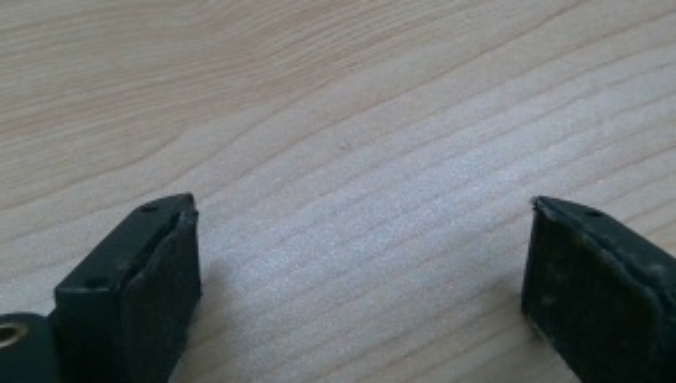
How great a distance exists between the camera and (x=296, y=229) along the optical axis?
0.396ft

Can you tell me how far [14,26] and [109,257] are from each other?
0.116 meters

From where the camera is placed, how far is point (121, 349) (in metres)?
0.061

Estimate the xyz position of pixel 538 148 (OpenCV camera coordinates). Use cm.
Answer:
(5.3, -1.1, 13.5)

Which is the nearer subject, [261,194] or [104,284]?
[104,284]

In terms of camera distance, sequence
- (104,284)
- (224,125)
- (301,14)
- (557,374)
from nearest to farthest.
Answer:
(104,284) → (557,374) → (224,125) → (301,14)

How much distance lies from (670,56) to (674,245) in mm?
62

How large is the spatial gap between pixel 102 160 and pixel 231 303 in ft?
0.167

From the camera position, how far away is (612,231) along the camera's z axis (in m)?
0.083

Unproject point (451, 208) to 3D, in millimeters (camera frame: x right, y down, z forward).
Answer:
(28, 4, 126)

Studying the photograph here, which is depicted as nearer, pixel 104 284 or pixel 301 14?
pixel 104 284

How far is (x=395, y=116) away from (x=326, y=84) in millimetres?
22

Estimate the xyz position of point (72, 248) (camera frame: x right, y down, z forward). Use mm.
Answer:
(-63, 13, 115)

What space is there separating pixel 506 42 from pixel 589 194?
0.171 ft

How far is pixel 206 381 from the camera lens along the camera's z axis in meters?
0.104

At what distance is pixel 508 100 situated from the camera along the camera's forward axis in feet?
0.465

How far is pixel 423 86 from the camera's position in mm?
142

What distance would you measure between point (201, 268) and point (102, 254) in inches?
1.87

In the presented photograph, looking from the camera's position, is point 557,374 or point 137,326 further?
point 557,374

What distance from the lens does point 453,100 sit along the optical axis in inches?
5.54

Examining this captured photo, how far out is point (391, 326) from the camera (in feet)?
0.368

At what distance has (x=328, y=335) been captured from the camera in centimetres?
11.0

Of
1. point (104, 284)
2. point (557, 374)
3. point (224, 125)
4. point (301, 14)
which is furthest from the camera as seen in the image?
point (301, 14)
